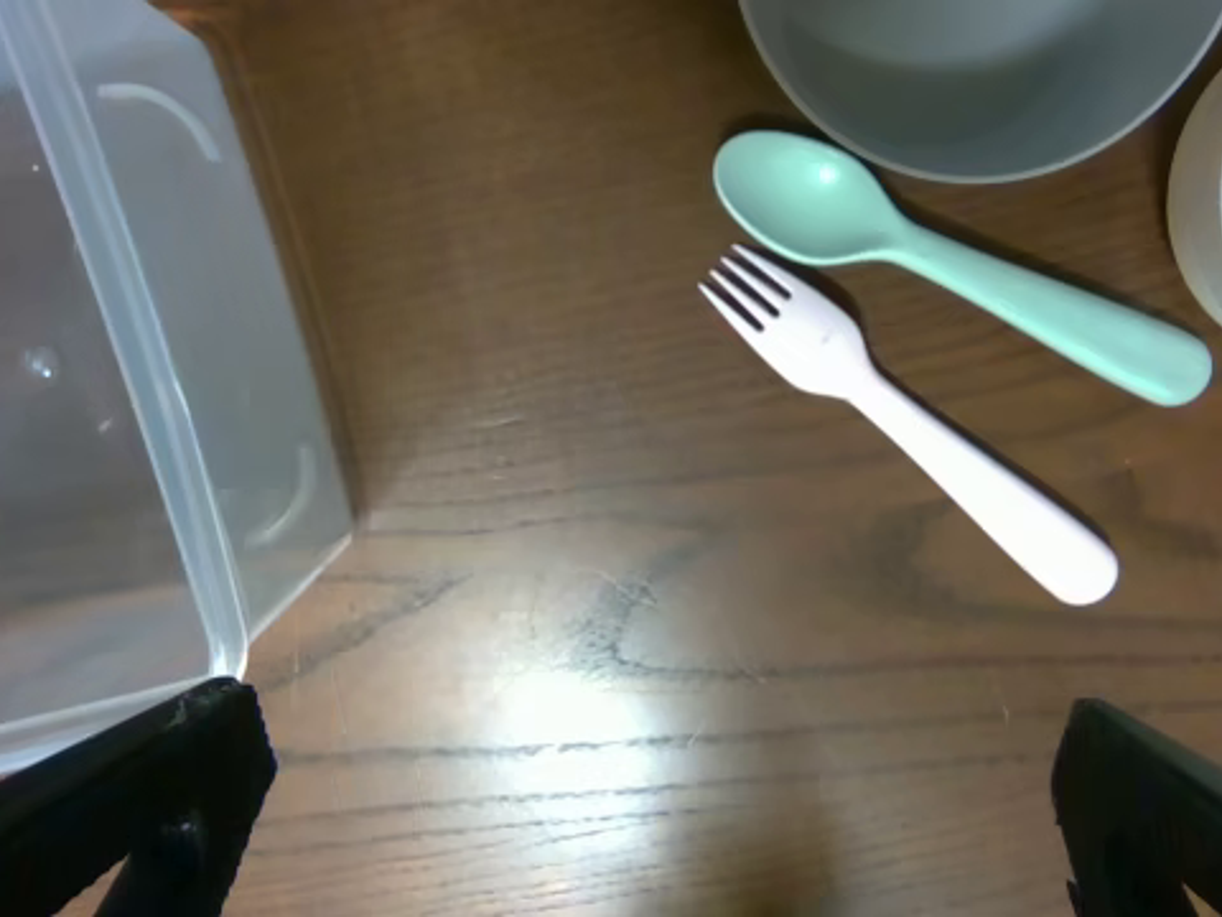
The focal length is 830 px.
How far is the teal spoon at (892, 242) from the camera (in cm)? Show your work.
Physical size ≈ 15.9 cm
Opposite edges: (717, 155), (1195, 394)
Size in the image = √((1195 − 717)² + (394 − 155)²) = 534 px
Distance = focal length × physical size ÷ size in the image = 830 × 15.9 ÷ 534 = 24.7 cm
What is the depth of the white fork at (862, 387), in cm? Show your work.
Physical size ≈ 15.7 cm
Opposite edges: (724, 264), (1099, 597)
Size in the image = √((1099 − 724)² + (597 − 264)²) = 502 px
Distance = focal length × physical size ÷ size in the image = 830 × 15.7 ÷ 502 = 26.0 cm
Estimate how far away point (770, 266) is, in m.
0.246
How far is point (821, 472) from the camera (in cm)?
26.0
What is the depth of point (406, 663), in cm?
27.7
